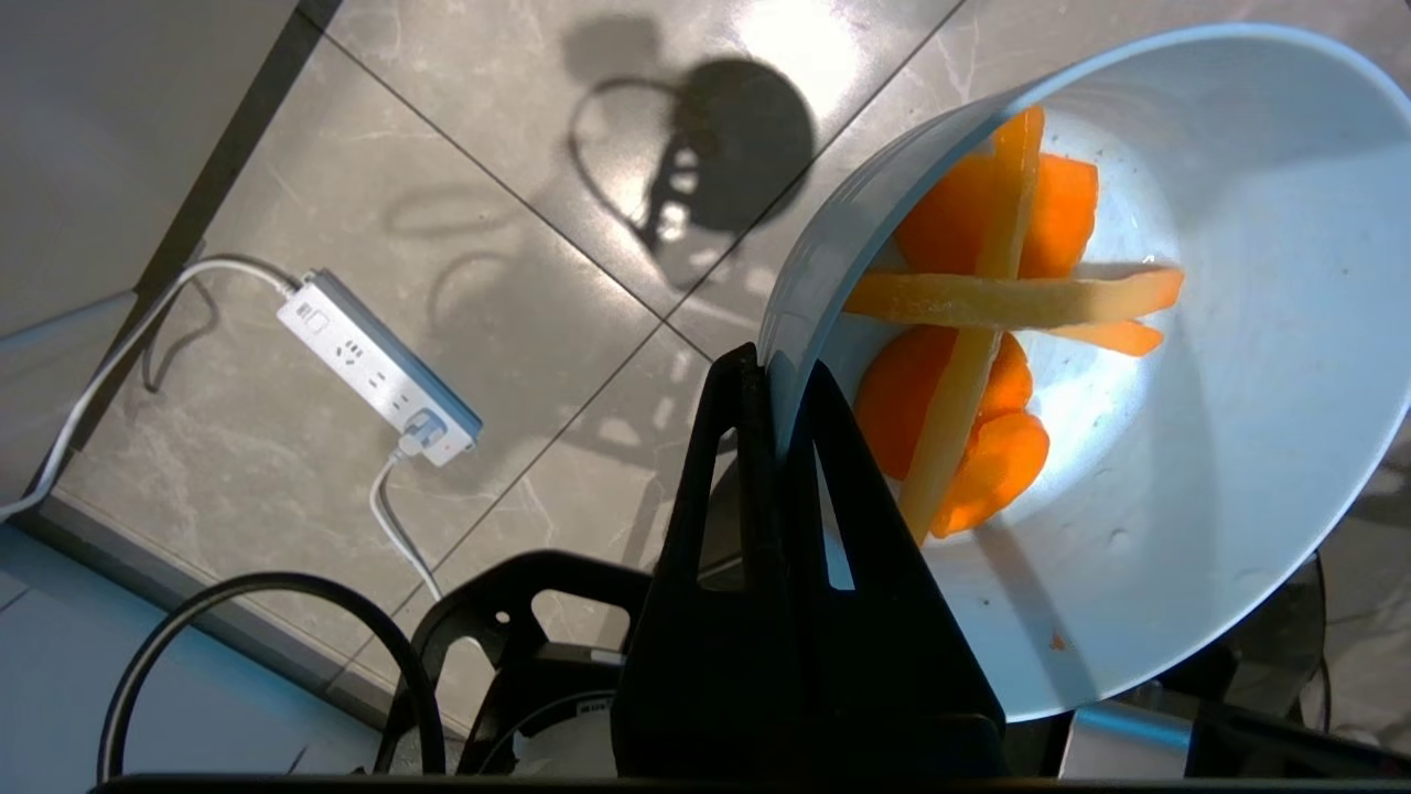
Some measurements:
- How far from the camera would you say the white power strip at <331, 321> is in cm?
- 65.5 cm.
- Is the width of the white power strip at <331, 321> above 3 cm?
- Yes.
